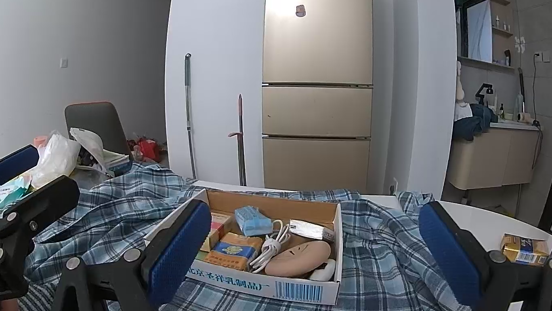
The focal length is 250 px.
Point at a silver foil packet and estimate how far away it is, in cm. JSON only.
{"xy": [310, 229], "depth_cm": 29.6}
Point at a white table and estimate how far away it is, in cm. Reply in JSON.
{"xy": [496, 218], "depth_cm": 37.2}
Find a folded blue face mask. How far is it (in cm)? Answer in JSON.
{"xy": [253, 220], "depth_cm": 32.7}
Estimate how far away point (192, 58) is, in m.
1.631
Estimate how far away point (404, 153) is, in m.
1.370
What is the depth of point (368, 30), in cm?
108.2
